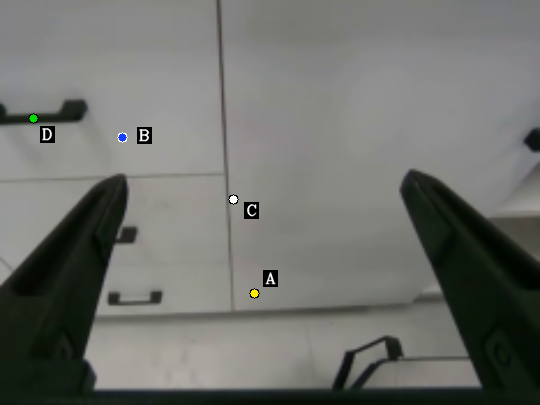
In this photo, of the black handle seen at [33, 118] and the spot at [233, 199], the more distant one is the spot at [233, 199].
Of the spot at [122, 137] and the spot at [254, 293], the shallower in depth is the spot at [122, 137].
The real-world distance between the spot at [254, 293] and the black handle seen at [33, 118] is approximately 49 cm.
